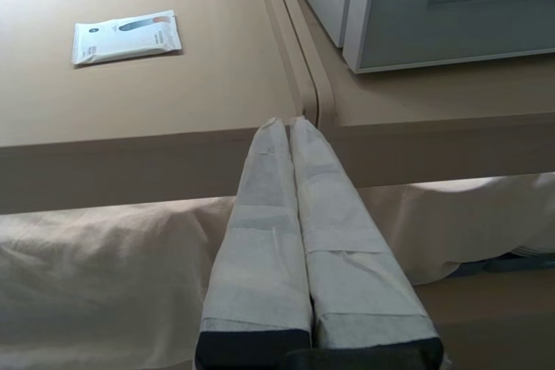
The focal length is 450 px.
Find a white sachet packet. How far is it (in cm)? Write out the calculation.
Pixel: (143, 35)
Endpoints: (73, 45), (176, 30)
Size in the image = √((176 - 73)² + (45 - 30)²) = 104 px
Real size ≈ 12.2 cm
Distance from the camera = focal length × real size / size in the image = 450 × 12.2 / 104 = 52.8 cm
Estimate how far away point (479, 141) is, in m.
0.460
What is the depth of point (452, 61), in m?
0.476
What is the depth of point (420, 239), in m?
0.760
